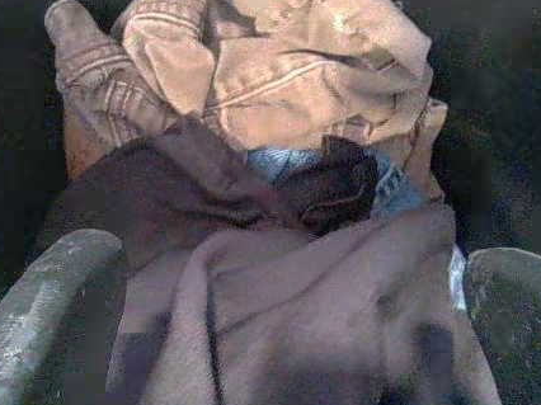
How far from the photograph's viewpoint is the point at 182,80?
8.52 inches

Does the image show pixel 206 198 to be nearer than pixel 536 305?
No

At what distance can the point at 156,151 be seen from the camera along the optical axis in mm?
214

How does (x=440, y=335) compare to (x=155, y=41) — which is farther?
(x=155, y=41)

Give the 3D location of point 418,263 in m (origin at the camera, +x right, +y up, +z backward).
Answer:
(0.051, -0.021, -0.177)

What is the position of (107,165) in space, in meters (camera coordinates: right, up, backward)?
(-0.070, 0.016, -0.217)

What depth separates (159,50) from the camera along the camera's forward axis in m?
0.214

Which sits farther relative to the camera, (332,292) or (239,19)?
(239,19)

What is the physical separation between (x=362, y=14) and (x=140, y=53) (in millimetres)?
95

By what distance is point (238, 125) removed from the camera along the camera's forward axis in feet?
0.729

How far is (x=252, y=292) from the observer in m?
0.164

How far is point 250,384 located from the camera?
0.427ft

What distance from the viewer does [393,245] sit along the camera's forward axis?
17.9 cm

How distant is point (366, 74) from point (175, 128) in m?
0.085

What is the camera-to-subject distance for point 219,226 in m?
0.208

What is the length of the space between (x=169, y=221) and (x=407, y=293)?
0.097 metres

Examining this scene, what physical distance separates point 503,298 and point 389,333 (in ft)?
0.207

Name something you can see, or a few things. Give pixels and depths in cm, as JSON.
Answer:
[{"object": "brownish-mauve garment", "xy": [299, 377], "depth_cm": 13.1}]
